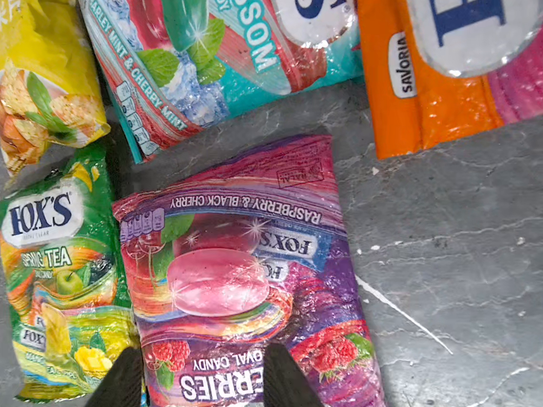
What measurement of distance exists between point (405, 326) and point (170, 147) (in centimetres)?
15.7

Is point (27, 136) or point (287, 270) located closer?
point (287, 270)

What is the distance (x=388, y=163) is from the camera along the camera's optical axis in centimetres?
16.7

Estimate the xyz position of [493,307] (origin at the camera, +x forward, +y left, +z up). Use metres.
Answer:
(0.161, -0.090, -0.040)

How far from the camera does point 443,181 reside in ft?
0.53

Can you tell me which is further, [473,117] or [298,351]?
[298,351]

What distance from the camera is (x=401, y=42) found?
0.13 meters

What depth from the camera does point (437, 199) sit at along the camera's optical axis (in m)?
0.16

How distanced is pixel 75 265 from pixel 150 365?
7.8 cm

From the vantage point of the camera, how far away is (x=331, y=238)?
0.512ft

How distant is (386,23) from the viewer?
5.27 inches

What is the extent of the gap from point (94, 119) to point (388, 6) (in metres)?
0.15

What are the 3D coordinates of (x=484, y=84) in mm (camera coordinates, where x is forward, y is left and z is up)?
(128, -71, 39)

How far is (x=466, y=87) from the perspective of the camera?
0.423 feet

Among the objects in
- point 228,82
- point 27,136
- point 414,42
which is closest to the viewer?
point 414,42

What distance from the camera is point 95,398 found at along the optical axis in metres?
0.07

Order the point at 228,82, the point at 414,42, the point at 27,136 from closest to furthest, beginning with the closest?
the point at 414,42
the point at 228,82
the point at 27,136

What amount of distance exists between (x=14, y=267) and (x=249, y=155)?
203 millimetres

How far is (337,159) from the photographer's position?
174 millimetres

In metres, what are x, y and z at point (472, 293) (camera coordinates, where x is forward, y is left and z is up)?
(0.162, -0.083, -0.036)

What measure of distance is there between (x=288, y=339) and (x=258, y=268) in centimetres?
3.3

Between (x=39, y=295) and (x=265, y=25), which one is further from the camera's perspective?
(x=39, y=295)

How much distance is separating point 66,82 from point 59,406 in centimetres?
25.0
